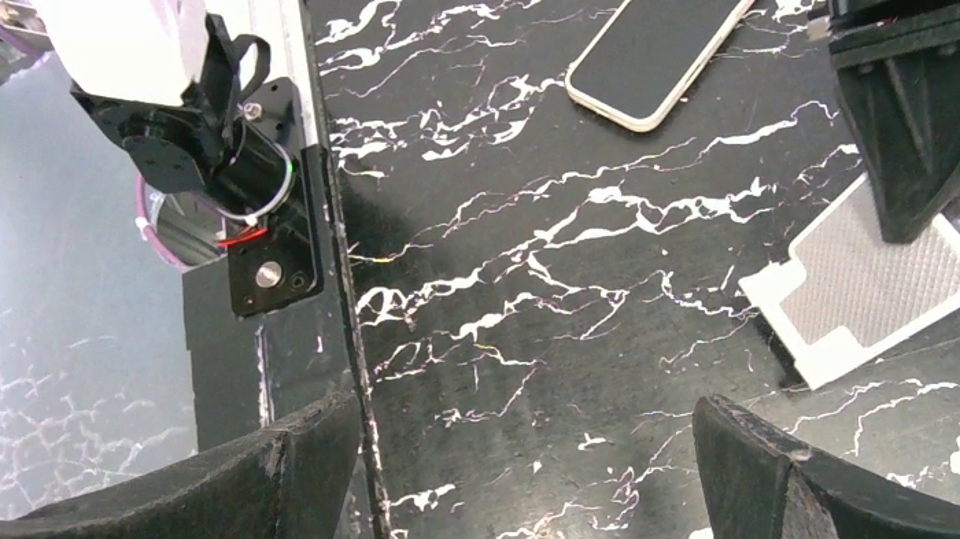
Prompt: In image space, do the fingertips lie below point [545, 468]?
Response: No

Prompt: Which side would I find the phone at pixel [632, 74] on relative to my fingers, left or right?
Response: Right!

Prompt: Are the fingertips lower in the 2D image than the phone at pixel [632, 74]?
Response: Yes

